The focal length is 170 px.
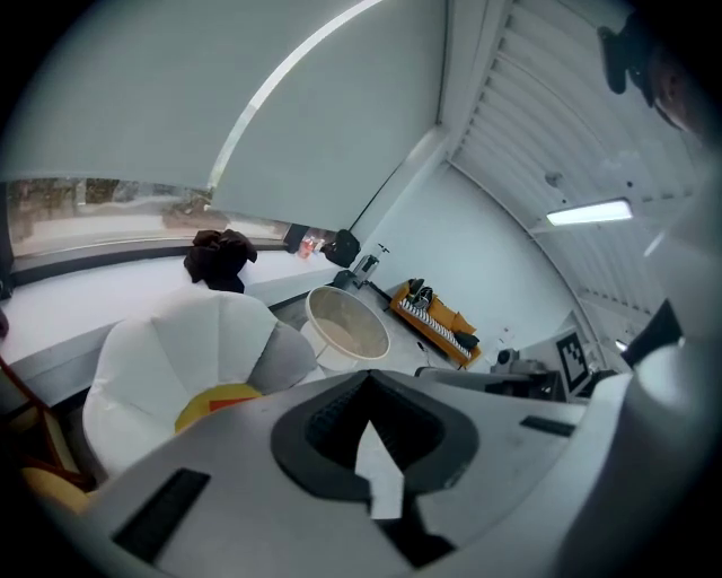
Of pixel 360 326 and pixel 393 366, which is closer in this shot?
pixel 360 326

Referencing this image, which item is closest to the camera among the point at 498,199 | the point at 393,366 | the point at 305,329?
the point at 305,329

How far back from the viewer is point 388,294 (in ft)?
10.33

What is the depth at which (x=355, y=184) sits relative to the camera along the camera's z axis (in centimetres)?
141.2

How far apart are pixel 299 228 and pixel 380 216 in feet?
3.65

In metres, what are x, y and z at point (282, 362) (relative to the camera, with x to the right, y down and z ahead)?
(-0.343, 0.325, 0.632)

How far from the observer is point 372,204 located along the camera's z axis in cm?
201.6

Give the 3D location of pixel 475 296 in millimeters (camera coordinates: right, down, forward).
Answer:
(1999, 203, 2762)

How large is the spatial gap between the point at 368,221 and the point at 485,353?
10.472ft

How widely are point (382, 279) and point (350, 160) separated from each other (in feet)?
7.30

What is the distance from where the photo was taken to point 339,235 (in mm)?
1853

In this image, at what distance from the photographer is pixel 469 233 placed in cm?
258.6

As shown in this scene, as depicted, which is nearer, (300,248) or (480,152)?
(300,248)

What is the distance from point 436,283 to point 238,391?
9.840 ft

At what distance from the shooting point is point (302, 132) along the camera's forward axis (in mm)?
619

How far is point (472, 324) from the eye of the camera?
2.87 m

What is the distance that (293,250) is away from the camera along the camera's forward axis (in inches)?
54.18
